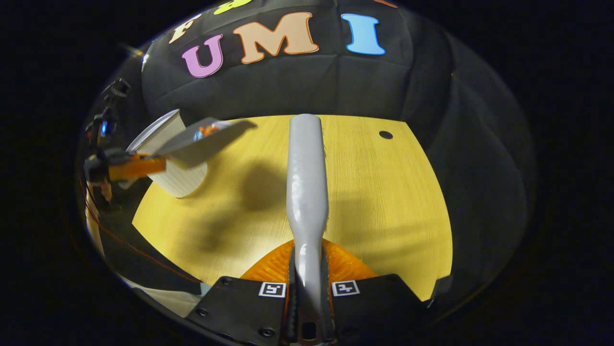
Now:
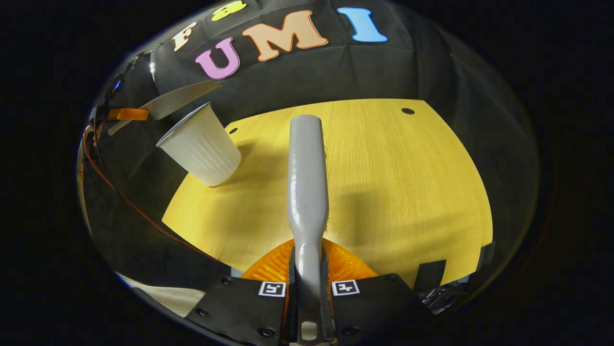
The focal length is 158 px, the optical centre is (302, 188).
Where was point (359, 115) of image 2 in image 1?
[333, 133]
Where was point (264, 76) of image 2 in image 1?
[244, 80]
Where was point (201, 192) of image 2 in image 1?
[168, 203]
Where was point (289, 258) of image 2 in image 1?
on the gripper
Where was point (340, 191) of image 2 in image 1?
hidden
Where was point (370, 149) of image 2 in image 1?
[338, 172]
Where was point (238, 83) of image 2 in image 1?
[217, 85]
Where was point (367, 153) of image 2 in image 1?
[335, 177]
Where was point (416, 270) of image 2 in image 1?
hidden
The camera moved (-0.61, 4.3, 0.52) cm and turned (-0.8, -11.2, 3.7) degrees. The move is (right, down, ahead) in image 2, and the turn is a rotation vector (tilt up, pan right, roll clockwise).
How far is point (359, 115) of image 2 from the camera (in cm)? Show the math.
Same point in image 1: (333, 133)
Lens distortion: too large to triangulate
Depth by eye ≈ 37.6 cm
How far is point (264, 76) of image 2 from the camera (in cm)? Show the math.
Same point in image 1: (244, 80)
Lens distortion: too large to triangulate
Depth by eye ≈ 43.4 cm
